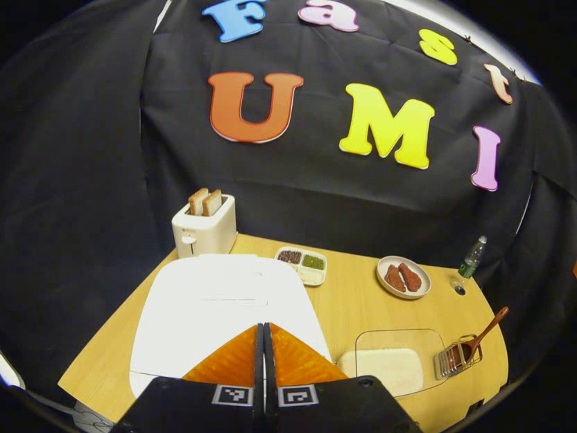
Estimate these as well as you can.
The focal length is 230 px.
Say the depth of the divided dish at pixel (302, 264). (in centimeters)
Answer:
59.9
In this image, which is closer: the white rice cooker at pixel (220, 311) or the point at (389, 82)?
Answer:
white rice cooker at pixel (220, 311)
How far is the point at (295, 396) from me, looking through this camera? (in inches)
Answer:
2.2
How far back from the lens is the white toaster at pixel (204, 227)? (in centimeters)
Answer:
45.1
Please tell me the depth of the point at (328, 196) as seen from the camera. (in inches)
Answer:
28.3
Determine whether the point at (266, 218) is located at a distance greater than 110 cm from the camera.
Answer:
No.
